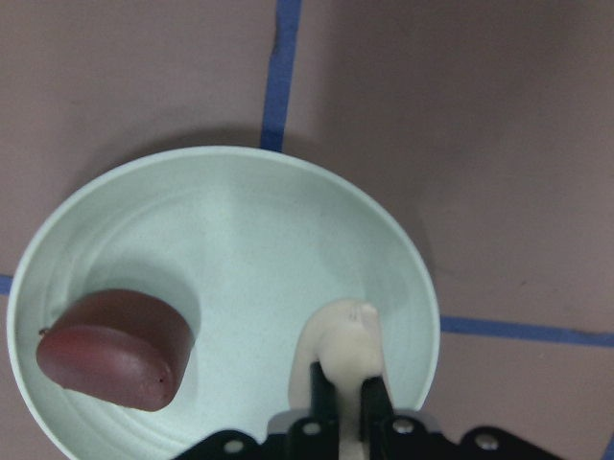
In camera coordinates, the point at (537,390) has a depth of 26.1cm.
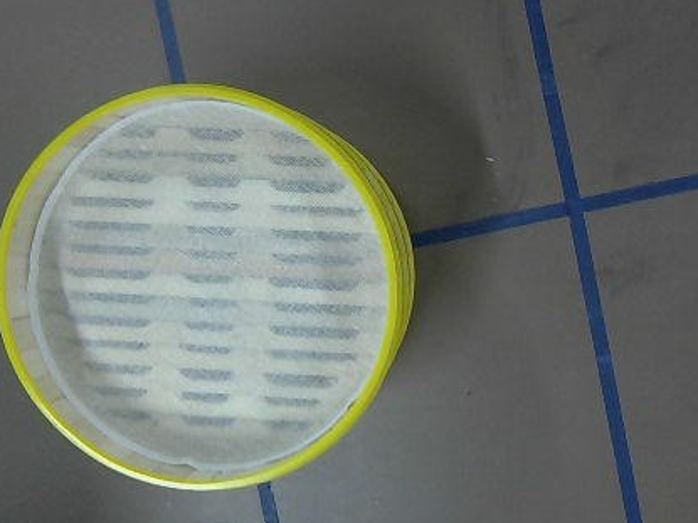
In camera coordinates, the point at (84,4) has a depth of 54.0cm.
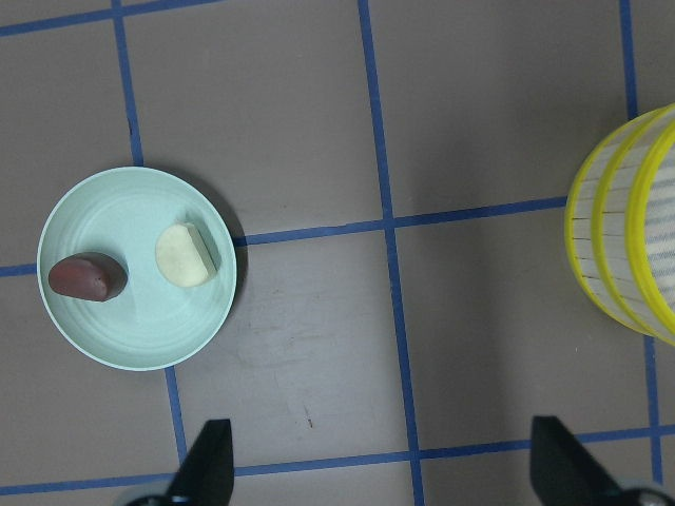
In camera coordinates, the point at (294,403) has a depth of 50.1cm.
